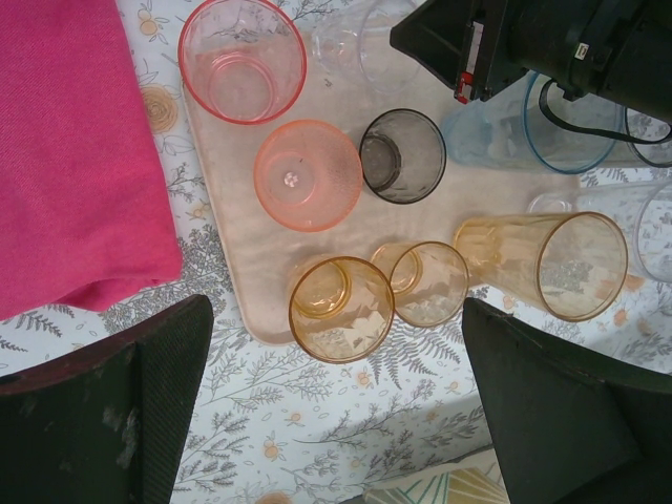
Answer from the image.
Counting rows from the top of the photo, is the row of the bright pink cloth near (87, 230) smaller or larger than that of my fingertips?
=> Smaller
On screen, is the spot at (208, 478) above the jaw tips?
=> No
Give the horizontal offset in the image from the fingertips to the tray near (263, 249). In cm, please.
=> 6.7 centimeters left
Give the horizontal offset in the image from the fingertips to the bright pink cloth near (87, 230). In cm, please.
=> 18.5 centimeters left
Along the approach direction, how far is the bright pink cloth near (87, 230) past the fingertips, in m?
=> About 0.125 meters
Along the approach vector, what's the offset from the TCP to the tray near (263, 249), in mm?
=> About 166 millimeters
